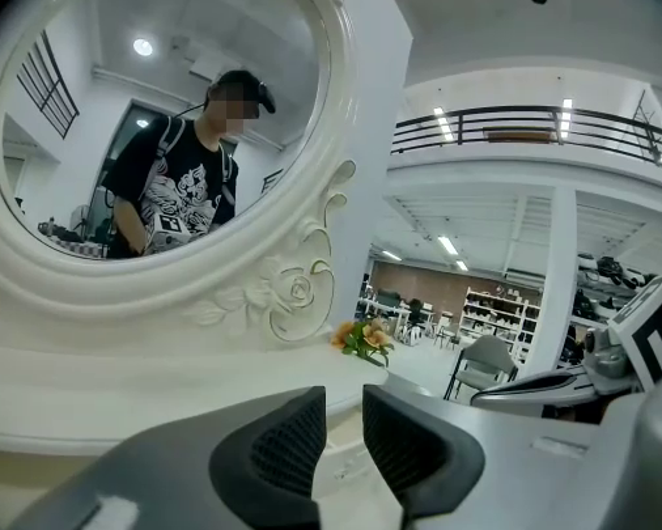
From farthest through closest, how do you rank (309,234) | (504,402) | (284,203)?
(309,234), (284,203), (504,402)

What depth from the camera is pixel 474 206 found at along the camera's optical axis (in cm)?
253.0

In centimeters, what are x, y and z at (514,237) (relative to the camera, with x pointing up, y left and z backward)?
(59.1, -322.0, -269.0)

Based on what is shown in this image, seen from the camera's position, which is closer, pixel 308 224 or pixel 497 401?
pixel 497 401

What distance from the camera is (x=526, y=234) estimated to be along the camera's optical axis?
2.500 meters

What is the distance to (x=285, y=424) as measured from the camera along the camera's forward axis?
68mm

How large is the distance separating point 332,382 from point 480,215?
3.579m

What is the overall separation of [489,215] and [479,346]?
7.435 feet

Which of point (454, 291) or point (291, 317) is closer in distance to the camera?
point (291, 317)

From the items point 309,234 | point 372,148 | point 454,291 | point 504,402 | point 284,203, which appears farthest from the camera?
point 454,291

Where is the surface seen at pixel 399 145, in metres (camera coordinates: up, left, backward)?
(1.929, -1.052, -2.848)

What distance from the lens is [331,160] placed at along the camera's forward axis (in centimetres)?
28.0

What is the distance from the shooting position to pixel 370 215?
45.3cm

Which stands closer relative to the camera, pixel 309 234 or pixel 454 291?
pixel 309 234

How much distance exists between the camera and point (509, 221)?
243.9 centimetres

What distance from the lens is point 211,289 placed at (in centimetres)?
20.2

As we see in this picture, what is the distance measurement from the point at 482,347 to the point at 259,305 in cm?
192.1

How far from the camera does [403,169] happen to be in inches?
97.16

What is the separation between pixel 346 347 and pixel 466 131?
126.45 inches

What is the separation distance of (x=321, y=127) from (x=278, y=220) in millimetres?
169

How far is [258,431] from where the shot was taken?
0.190 feet

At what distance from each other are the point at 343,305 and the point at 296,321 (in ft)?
0.495

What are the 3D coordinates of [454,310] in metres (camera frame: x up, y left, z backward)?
(-1.019, -2.880, -4.003)
